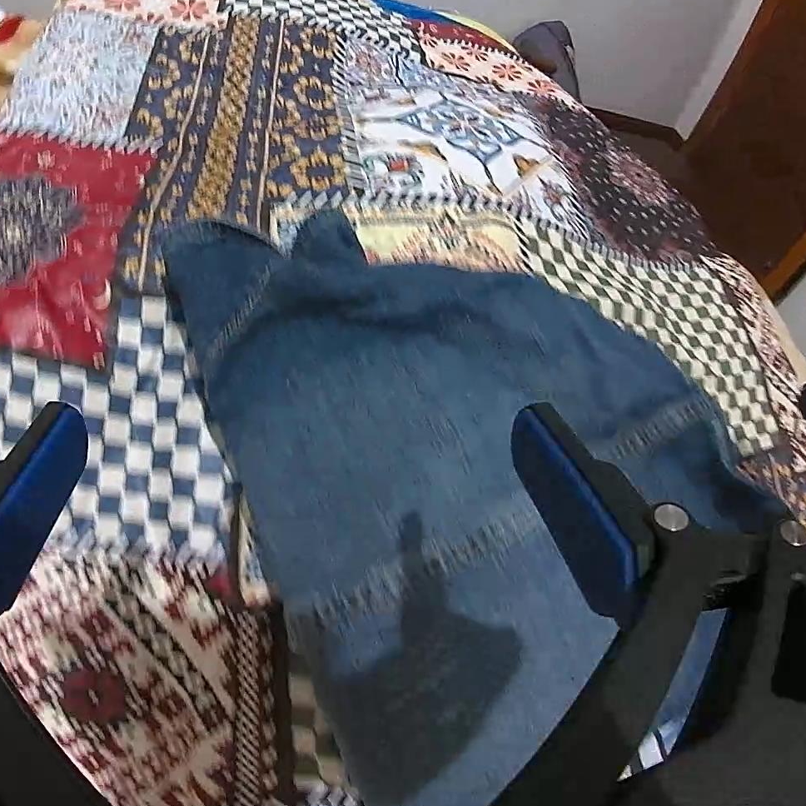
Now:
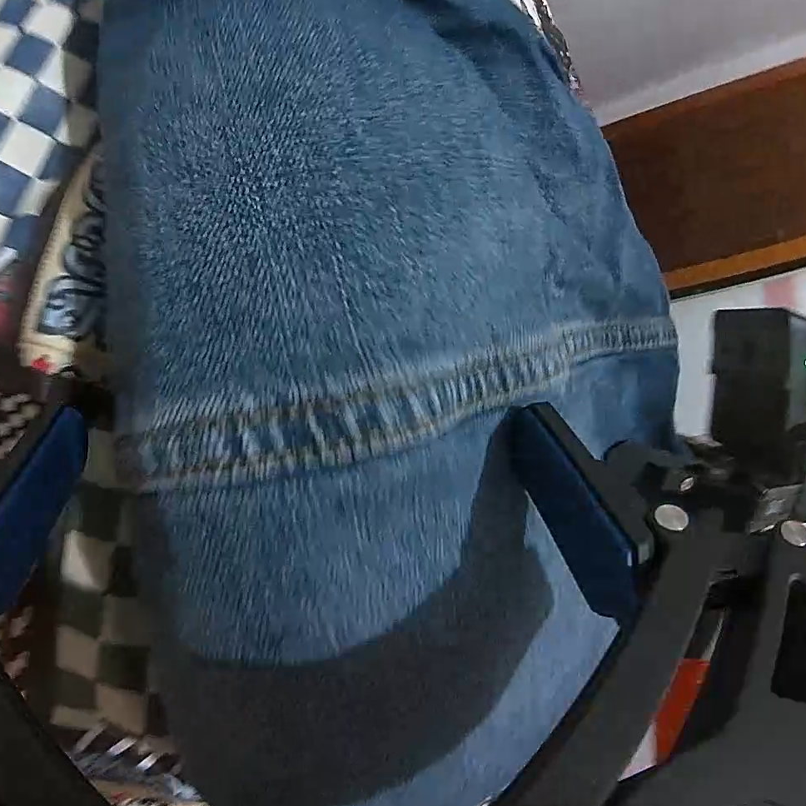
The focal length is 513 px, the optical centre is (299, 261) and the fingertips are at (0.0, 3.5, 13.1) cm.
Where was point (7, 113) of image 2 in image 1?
[190, 473]
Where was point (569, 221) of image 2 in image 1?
[551, 393]
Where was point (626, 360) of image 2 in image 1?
[655, 452]
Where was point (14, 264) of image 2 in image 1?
[225, 553]
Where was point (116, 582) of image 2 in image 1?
[317, 697]
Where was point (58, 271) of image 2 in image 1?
[247, 550]
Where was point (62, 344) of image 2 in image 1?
[261, 584]
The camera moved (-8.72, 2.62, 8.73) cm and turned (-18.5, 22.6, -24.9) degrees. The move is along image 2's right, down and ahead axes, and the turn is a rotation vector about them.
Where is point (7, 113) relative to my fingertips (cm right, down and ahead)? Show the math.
Same point in image 1: (190, 473)
Lens distortion: too large to triangulate
Depth ≈ 13.4 cm
Right of the camera ≈ -9.0 cm
Down from the camera ≈ -4.5 cm
From the fingertips = (right, down, depth) − fingertips = (-9.0, -4.5, 13.4) − (0.0, 3.5, 13.1) = (-9.0, -8.0, 0.3) cm
Would the fingertips close on that exact spot? no
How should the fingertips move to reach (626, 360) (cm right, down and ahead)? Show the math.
Same point in image 1: (655, 452)
Lens distortion: large, but it has little effect on this depth
Without the rotation = (655, 452) rotated by (18.5, -22.6, 24.9) degrees = (343, 332)
Parallax in x = 343 − 626 = -283 px
Pixels from centre = 343 − 299 = 44 px
Depth = (focal length × move right − pixels from centre × move ahead) ÷ parallax = (513 × (-8.72) − 44 × 8.73) ÷ (-283) = (-4473.36 − 384.12) ÷ (-283) = -4857.48 ÷ (-283) = 17.2 cm
Right of the camera ≈ 13.1 cm
Down from the camera ≈ 3.9 cm
From the fingertips = (right, down, depth) − fingertips = (13.1, 3.9, 17.2) − (0.0, 3.5, 13.1) = (13.1, 0.4, 4.1) cm
Would the fingertips close on that exact spot? no
